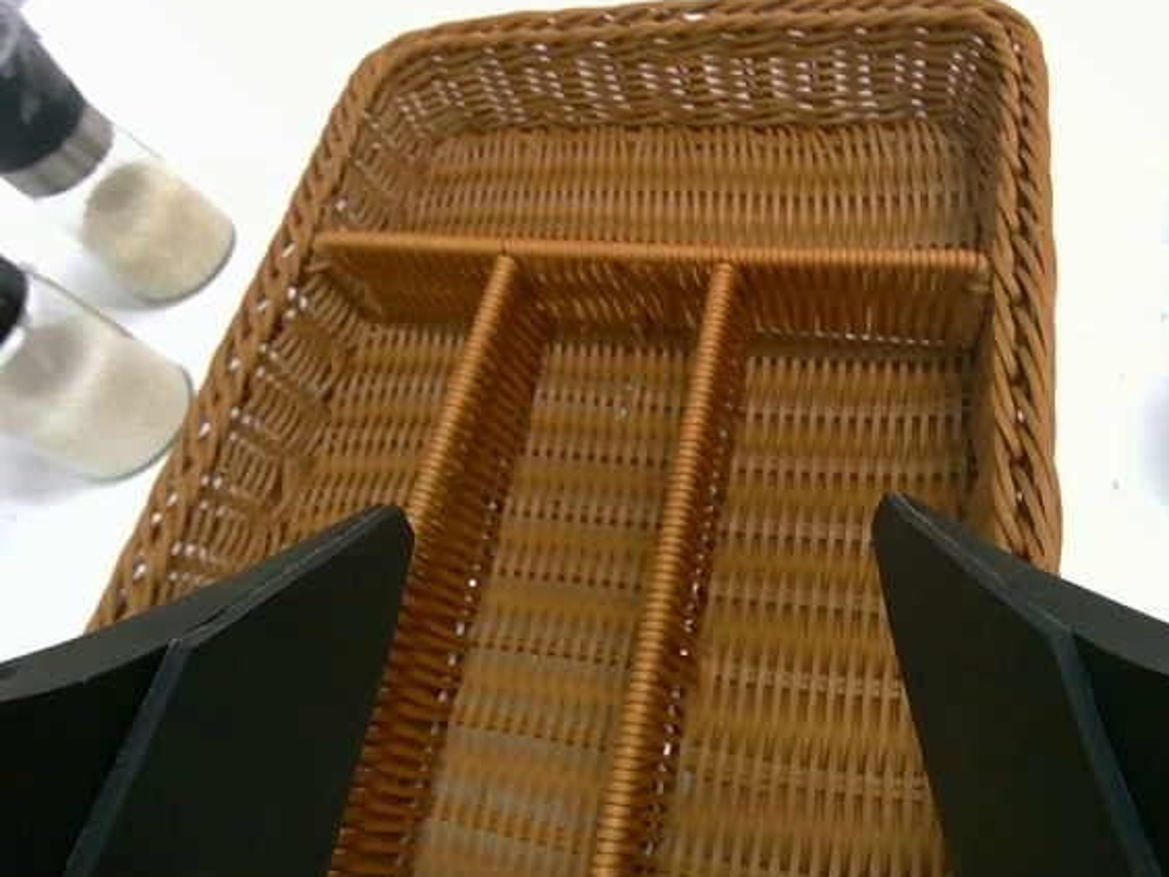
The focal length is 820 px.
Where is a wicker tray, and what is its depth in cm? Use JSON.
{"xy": [629, 291], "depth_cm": 30.8}
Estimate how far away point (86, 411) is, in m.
0.335
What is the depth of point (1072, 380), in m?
0.298
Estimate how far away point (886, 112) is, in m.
0.350
